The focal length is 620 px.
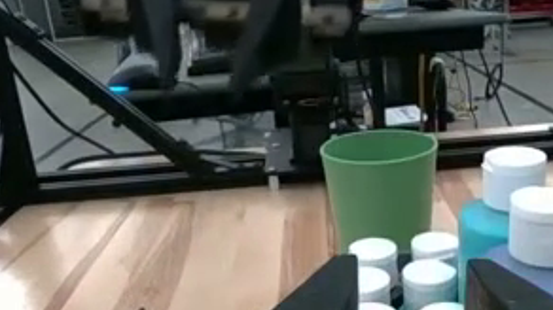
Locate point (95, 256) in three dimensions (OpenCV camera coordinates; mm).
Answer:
(-172, 99, 617)

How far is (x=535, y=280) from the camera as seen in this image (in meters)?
0.202

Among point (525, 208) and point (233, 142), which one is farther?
point (233, 142)

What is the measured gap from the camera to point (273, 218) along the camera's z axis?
655 mm

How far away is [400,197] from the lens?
42.2cm

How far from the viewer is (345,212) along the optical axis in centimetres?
44.2

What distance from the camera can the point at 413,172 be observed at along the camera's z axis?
16.42 inches

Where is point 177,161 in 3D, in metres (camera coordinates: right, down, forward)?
(-0.120, 0.009, 0.786)

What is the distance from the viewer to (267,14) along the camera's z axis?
1.204 feet

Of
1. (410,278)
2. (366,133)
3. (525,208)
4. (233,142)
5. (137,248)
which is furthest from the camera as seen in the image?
(233,142)

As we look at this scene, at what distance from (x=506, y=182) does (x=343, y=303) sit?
19.0 centimetres

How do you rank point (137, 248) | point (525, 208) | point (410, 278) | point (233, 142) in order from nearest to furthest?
1. point (525, 208)
2. point (410, 278)
3. point (137, 248)
4. point (233, 142)

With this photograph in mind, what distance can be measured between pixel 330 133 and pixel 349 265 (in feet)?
2.236

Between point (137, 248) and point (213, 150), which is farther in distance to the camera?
point (213, 150)

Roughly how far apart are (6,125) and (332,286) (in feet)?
2.448

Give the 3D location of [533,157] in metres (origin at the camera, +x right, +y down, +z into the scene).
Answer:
(0.112, 0.001, 0.255)

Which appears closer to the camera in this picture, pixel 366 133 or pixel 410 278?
pixel 410 278

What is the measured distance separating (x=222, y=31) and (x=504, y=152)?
210 mm

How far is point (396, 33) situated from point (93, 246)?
852mm

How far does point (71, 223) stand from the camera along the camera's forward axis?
711 mm

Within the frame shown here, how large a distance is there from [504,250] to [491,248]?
0.029 m

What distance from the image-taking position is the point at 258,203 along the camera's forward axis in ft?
2.310

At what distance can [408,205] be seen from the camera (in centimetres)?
42.5
